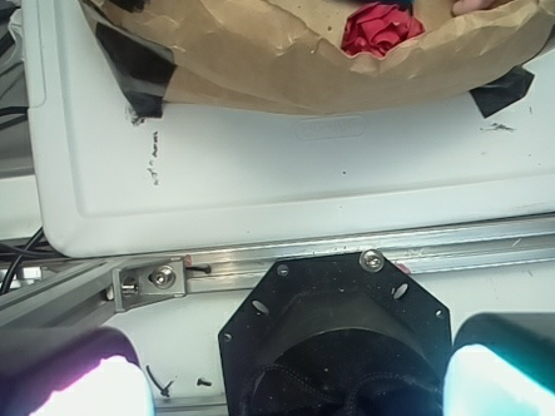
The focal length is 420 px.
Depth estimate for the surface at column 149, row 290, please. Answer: 27.7 centimetres
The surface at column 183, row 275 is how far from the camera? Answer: 27.8 centimetres
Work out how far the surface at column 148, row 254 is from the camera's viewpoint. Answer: 28.1 centimetres
